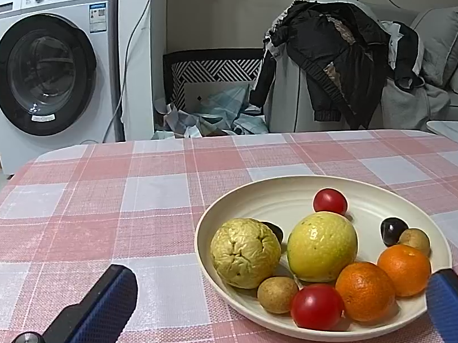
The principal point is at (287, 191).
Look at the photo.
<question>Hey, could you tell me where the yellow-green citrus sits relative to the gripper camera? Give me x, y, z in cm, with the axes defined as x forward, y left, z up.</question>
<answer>(21.9, -2.7, -5.1)</answer>
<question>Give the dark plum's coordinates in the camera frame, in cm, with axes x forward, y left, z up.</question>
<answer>(27.5, -9.4, -5.3)</answer>
